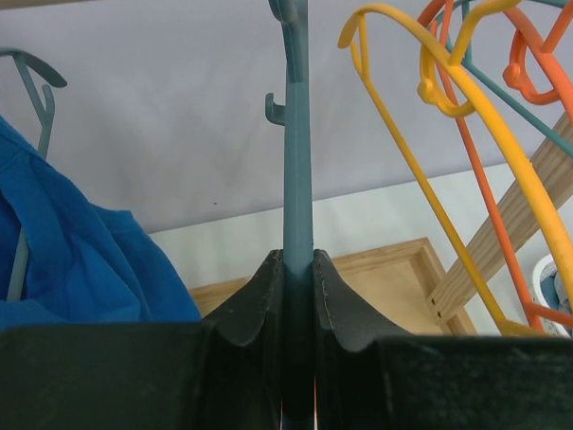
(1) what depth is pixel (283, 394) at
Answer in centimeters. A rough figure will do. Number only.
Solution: 11
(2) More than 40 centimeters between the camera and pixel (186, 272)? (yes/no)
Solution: Yes.
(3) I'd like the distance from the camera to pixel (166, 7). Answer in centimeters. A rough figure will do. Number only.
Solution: 43
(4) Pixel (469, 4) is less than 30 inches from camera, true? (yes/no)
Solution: Yes.
